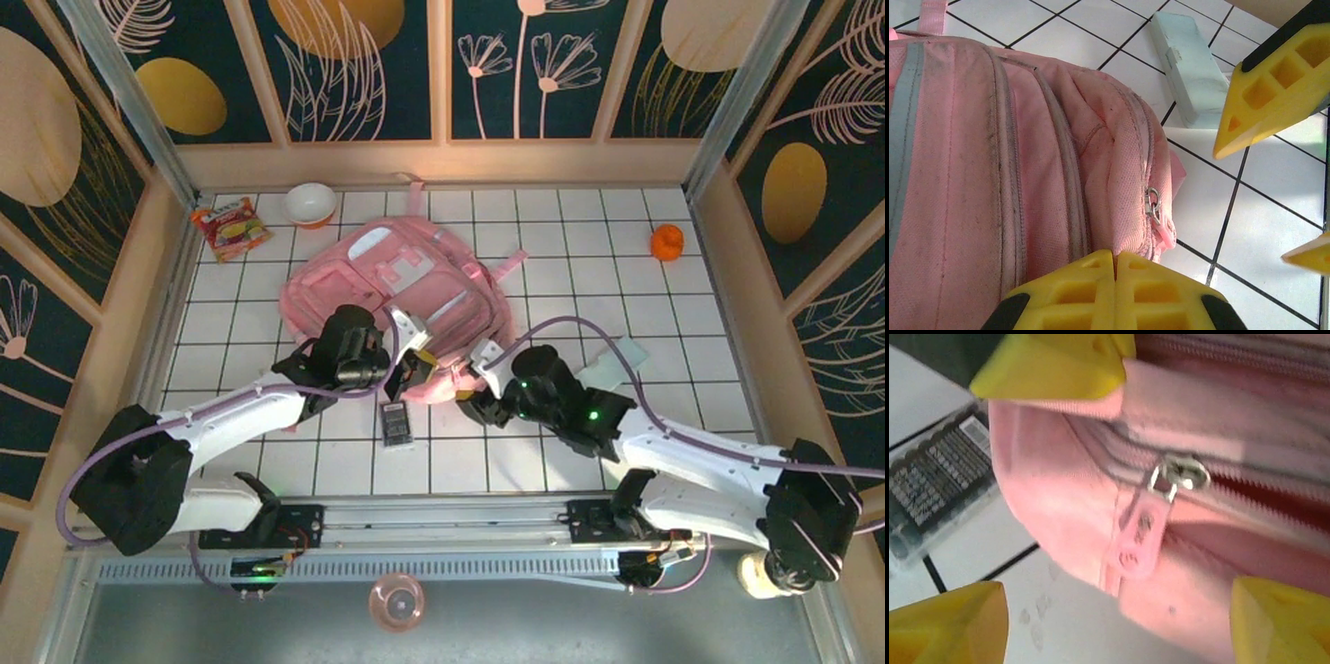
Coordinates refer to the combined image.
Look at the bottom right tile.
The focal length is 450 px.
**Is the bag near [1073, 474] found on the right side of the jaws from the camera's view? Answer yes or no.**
no

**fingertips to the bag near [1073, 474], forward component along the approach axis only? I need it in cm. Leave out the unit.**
6.0

